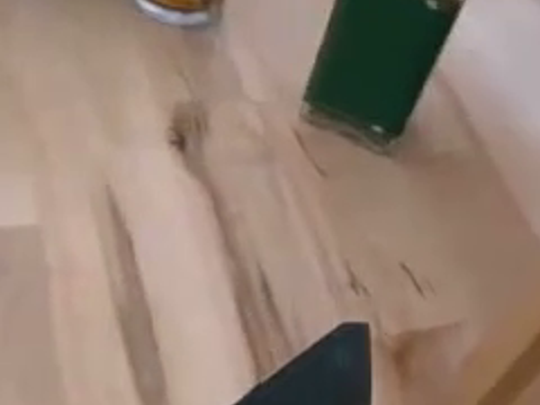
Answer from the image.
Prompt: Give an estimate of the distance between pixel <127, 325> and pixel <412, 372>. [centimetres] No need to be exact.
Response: 9 cm

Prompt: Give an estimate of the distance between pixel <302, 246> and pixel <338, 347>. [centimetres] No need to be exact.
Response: 16 cm

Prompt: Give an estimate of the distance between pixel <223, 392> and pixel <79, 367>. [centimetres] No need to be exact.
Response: 4 cm

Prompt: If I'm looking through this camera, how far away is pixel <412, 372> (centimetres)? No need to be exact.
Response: 23 cm

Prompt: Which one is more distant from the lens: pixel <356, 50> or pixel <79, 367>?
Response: Pixel <356, 50>

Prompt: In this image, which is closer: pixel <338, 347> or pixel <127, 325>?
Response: Pixel <338, 347>

